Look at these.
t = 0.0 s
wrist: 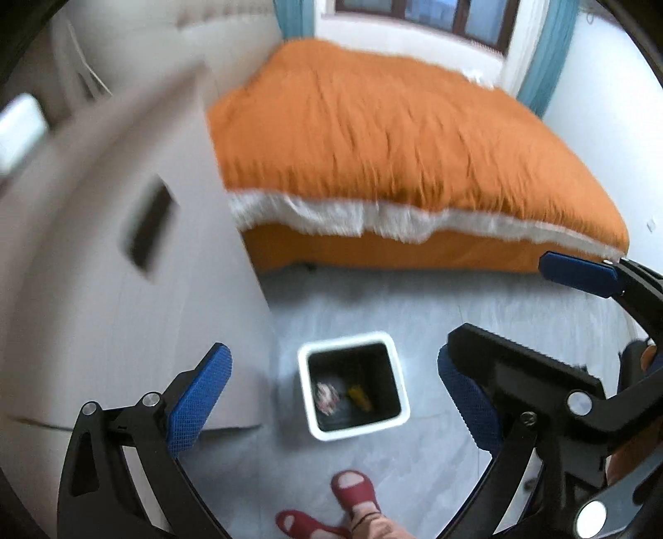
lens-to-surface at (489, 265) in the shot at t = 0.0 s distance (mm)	814
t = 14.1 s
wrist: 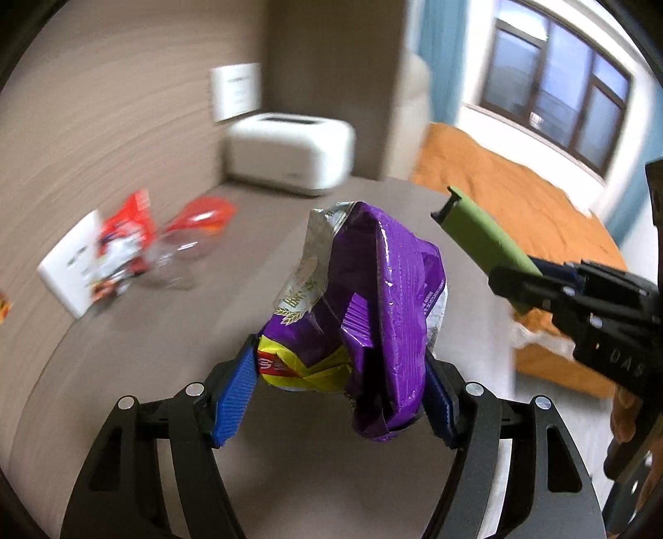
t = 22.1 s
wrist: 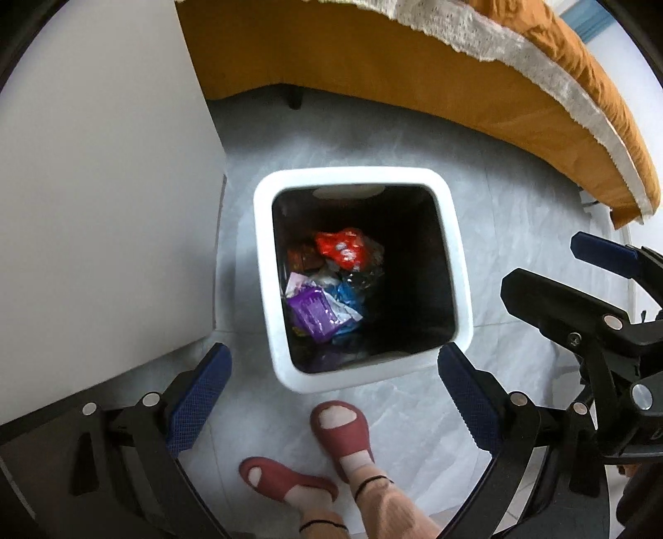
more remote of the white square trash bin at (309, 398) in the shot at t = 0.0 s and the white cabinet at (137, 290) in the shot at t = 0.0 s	white square trash bin
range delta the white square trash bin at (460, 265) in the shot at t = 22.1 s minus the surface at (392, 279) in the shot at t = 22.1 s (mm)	-174
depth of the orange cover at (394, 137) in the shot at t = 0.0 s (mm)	565
